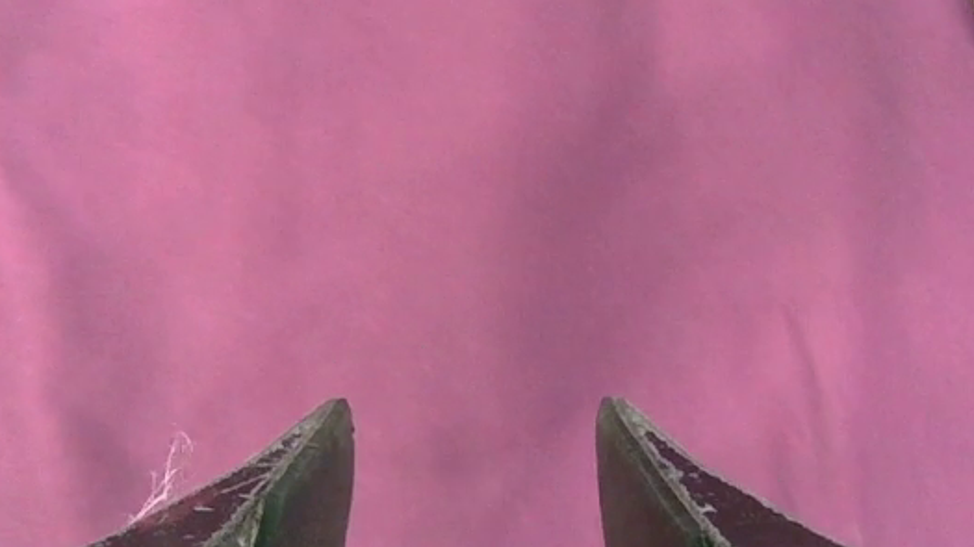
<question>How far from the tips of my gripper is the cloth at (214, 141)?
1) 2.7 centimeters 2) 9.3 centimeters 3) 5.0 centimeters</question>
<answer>2) 9.3 centimeters</answer>
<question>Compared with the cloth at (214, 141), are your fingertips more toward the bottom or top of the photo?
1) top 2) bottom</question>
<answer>2) bottom</answer>
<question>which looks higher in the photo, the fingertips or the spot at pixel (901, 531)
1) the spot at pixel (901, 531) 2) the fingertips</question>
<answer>2) the fingertips</answer>
